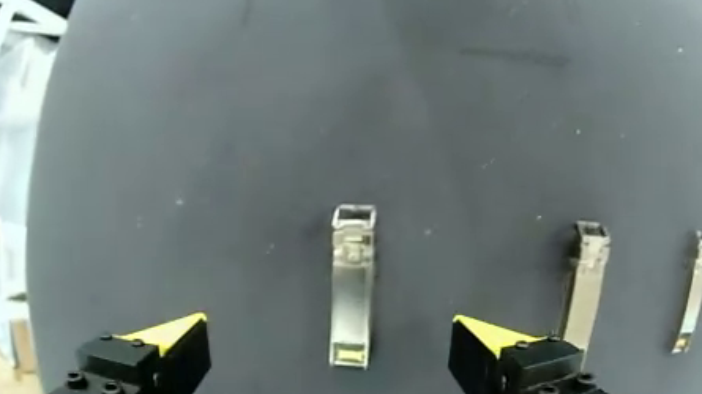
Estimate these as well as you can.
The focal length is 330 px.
The width of the optical module is 1.5 centimeters.
